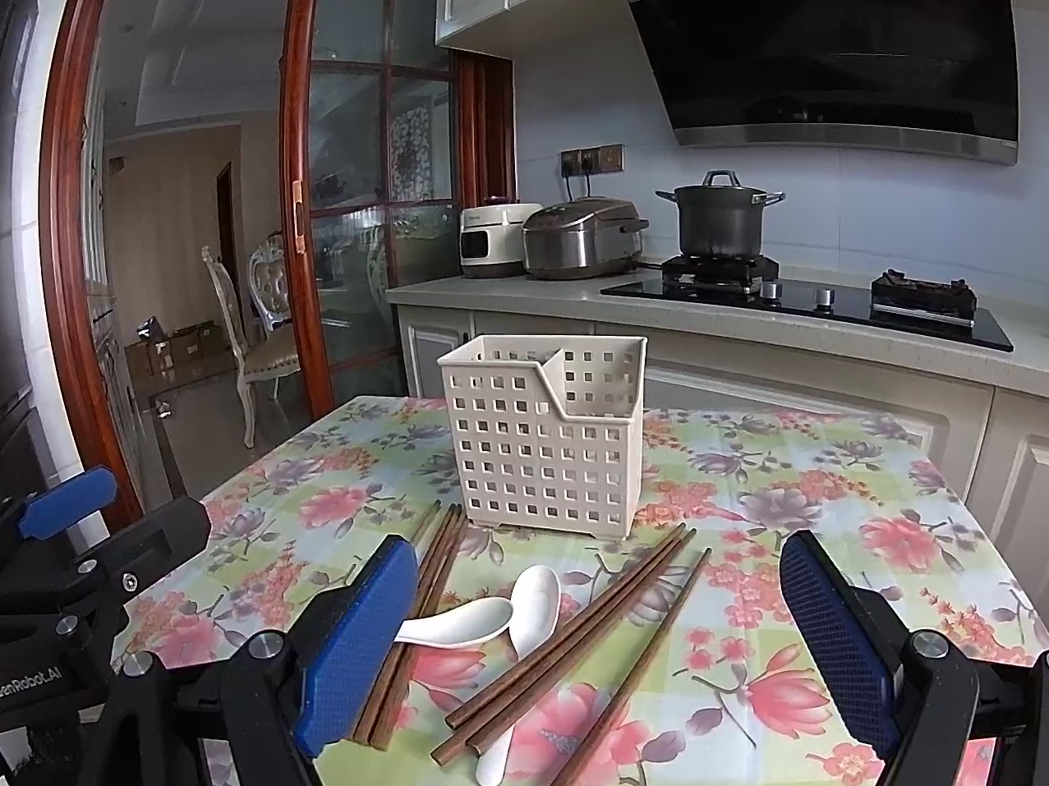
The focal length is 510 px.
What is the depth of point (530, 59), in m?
1.546
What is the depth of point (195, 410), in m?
2.985
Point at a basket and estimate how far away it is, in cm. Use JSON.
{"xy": [544, 411], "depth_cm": 36.9}
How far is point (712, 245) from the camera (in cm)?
102.5
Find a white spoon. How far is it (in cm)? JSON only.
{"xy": [471, 623], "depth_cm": 29.9}
